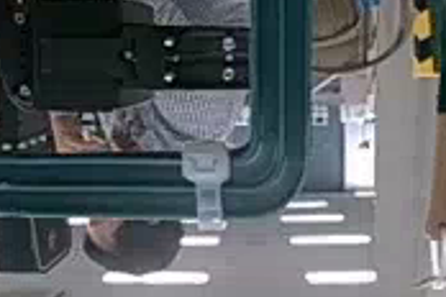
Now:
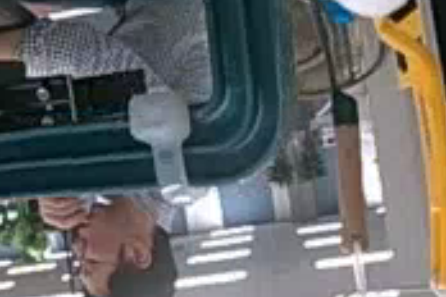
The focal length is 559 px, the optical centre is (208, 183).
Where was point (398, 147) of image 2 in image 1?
[398, 135]
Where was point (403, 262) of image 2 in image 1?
[385, 248]
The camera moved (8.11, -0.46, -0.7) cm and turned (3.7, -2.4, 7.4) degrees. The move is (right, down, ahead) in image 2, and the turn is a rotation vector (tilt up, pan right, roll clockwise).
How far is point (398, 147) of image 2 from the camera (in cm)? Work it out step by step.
In image 1: (398, 135)
Lens distortion: small
Without the rotation = (398, 135) rotated by (-3.7, 2.4, -7.4) degrees = (418, 145)
Parallax in x = 418 - 398 = 20 px
Pixels from centre = 418 - 208 = 210 px
Depth = (focal length · move right - pixels from centre · move ahead) / parallax = (559 · 8.11 - 210 · (-0.7)) / 20 = (4533.49 - (-147)) / 20 = 4680.49 / 20 = 234.0 cm
